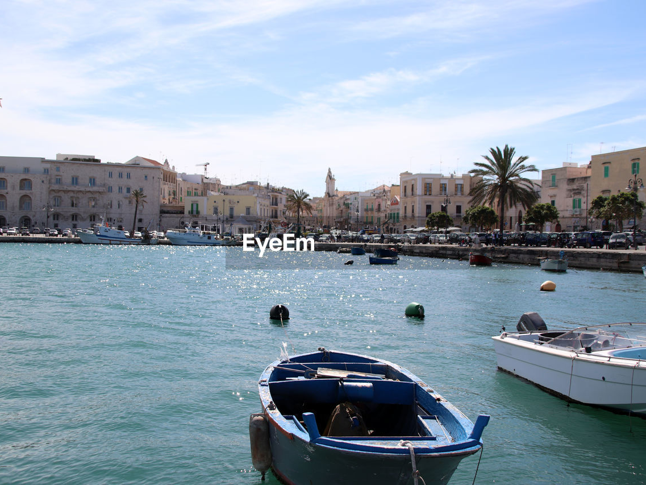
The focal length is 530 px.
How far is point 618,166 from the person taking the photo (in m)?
52.9

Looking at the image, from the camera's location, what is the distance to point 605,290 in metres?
29.4

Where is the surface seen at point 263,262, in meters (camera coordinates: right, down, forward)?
(-6.73, 2.34, 60.54)

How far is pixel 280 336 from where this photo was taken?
55.6 ft

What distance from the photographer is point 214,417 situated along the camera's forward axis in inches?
384

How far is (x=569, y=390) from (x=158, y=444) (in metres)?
7.61

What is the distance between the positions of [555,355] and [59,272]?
1384 inches

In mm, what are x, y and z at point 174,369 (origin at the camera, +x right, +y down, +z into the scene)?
(-3562, 3049, 12801)

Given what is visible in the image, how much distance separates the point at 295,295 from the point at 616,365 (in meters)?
20.8

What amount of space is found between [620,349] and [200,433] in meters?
7.73

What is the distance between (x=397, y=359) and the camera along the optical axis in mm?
13912

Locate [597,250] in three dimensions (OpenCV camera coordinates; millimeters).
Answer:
(22362, 654, 42607)

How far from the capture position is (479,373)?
496 inches

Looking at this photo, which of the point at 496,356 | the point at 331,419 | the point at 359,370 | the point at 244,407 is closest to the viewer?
the point at 331,419

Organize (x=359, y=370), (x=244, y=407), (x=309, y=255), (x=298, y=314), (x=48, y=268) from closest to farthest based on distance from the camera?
(x=359, y=370) < (x=244, y=407) < (x=298, y=314) < (x=48, y=268) < (x=309, y=255)

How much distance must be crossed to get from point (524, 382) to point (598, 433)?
2.44m

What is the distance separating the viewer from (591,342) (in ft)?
33.9

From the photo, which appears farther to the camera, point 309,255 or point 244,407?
point 309,255

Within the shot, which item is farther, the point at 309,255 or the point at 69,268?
the point at 309,255

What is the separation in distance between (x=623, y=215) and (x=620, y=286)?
17.3 m

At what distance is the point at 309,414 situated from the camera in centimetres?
593

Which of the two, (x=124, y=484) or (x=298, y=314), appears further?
(x=298, y=314)

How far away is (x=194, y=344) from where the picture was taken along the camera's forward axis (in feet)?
50.9
